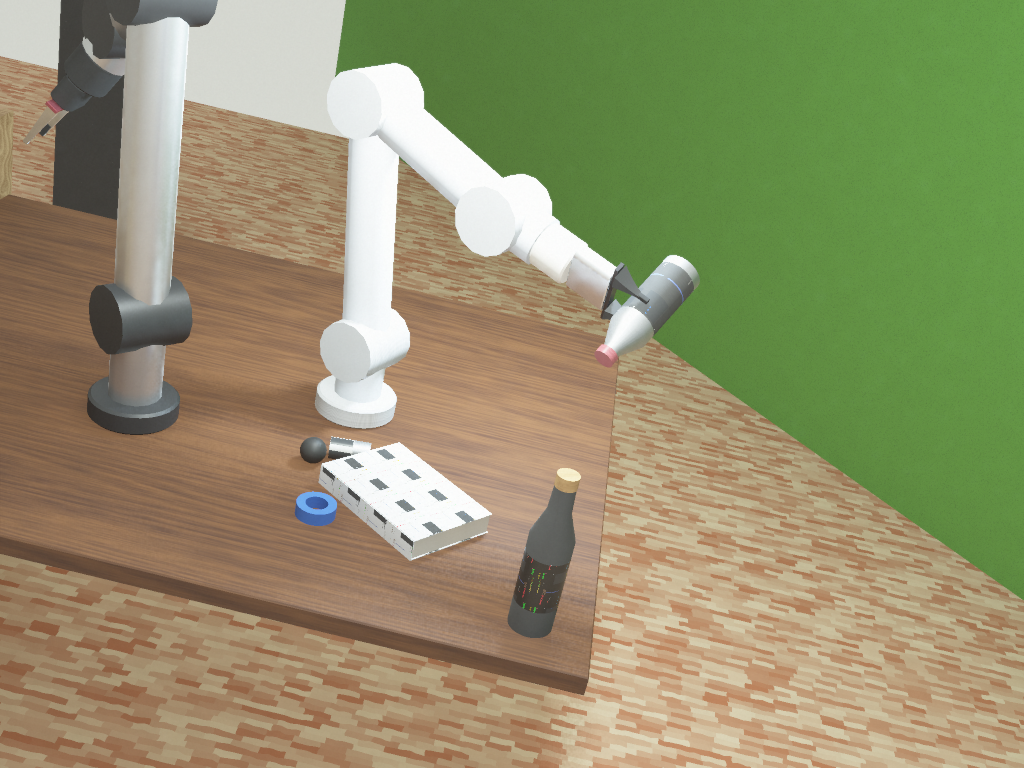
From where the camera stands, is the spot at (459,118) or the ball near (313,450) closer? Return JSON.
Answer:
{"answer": "ball near (313,450)"}
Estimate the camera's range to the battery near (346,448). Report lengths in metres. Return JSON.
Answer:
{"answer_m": 1.86}
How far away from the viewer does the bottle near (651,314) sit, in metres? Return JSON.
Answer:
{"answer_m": 1.68}
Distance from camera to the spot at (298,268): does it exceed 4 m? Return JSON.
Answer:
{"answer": false}
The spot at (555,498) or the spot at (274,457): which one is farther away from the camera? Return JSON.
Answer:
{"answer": "spot at (274,457)"}
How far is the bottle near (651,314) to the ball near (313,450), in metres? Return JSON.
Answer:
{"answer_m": 0.54}
